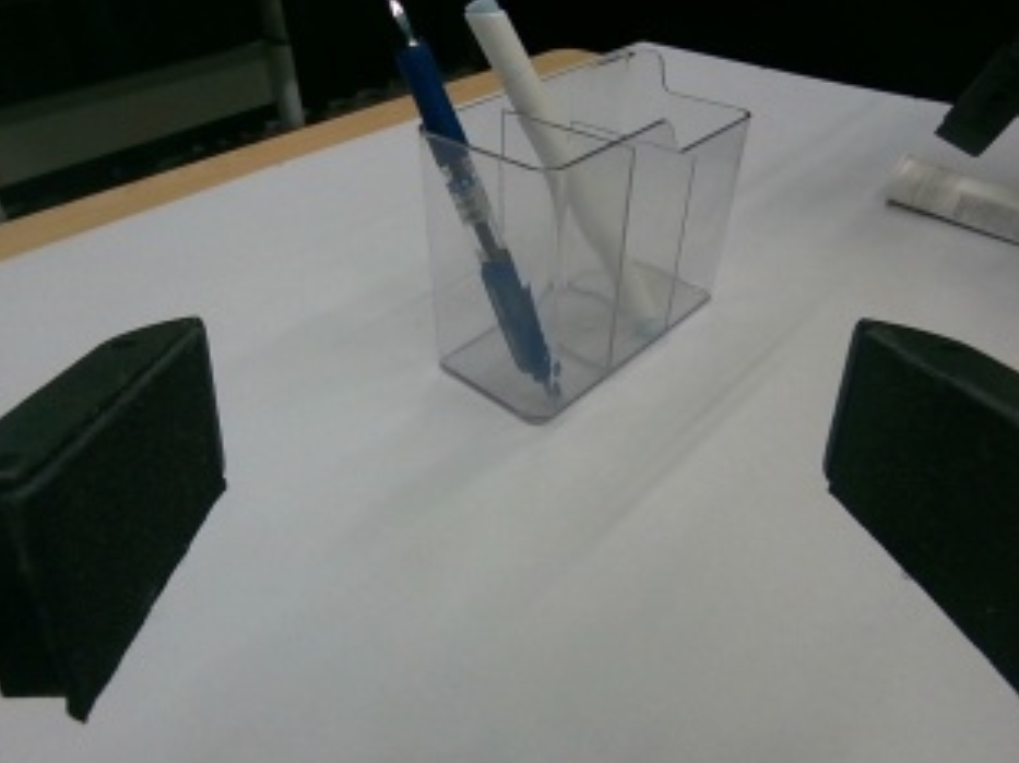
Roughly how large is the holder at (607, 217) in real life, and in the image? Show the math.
Physical size: about 12.6 cm
Opposite edges: (579, 70), (605, 377)
Apparent size = sqrt((605 - 579)^2 + (377 - 70)^2) = 308 px
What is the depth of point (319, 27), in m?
2.358
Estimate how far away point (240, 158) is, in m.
0.543
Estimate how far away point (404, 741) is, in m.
0.184
